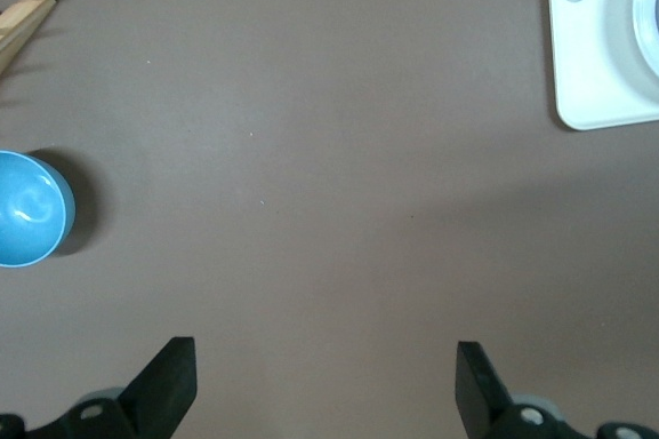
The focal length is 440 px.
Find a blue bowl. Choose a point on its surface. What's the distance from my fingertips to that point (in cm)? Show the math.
Where the fingertips would meet: pixel (327, 365), depth ≈ 16.4 cm
Blue bowl: pixel (30, 201), depth ≈ 53.8 cm
Forward = object depth - fingertip depth = 53.8 - 16.4 = 37.4 cm
Right of the fingertips ≈ -38.9 cm
Down from the fingertips ≈ -5.8 cm
Distance = √(forward² + right² + down²) = √(37.4² + (-38.9)² + (-5.8)²) = 54.3 cm
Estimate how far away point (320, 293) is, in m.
0.577
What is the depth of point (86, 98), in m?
0.534
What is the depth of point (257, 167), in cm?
55.1
